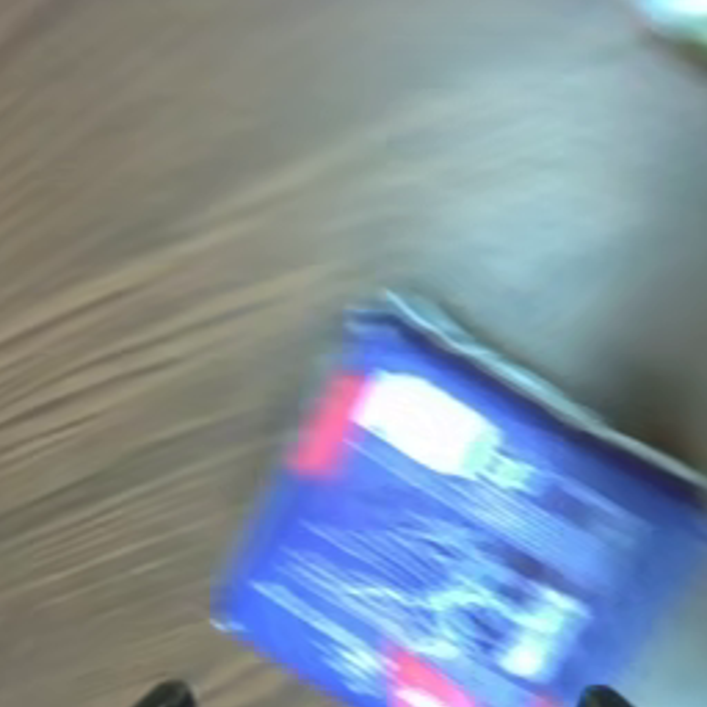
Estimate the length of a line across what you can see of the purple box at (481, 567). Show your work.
Real size ≈ 11.9 cm
Edges: (292, 449), (629, 660)
Size in pixels = √((629 − 292)² + (660 − 449)²) = 398 px
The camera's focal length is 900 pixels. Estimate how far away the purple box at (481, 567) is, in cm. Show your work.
Distance = focal length × real size ÷ size in pixels = 900 × 11.9 ÷ 398 = 26.9 cm
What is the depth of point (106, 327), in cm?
35.6
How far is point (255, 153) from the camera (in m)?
0.333
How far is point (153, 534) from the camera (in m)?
0.365
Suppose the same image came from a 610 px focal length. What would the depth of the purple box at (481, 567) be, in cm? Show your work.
Distance = focal length × real size ÷ size in pixels = 610 × 11.9 ÷ 398 = 18.2 cm
